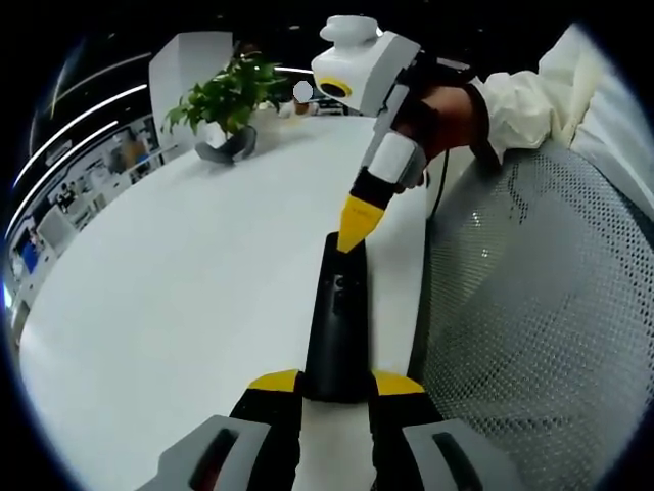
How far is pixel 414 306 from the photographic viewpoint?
15.8 cm

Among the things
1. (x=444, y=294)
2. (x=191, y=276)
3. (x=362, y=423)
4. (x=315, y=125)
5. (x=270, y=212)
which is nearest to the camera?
(x=362, y=423)

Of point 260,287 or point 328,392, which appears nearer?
point 328,392

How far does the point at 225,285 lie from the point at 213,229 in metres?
0.11

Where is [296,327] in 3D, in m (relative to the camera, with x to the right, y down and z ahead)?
(-0.030, 0.046, 0.148)

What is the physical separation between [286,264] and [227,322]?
7.6 centimetres

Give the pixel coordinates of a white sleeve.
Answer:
(532, 98)

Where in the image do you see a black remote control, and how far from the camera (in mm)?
(337, 327), 128 mm

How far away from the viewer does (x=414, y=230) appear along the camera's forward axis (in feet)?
0.75

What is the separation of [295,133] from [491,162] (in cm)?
75.4

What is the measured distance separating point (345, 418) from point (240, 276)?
0.486 feet

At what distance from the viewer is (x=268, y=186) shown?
32.8cm

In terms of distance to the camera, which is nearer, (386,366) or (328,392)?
(328,392)

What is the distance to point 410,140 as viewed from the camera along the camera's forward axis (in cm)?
10.8

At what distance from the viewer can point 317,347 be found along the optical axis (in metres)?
0.12

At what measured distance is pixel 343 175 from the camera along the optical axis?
0.35m

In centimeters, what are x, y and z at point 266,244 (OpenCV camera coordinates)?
(-7.6, -2.0, 21.7)

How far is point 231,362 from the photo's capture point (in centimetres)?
12.6

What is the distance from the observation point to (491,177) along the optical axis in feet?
0.51
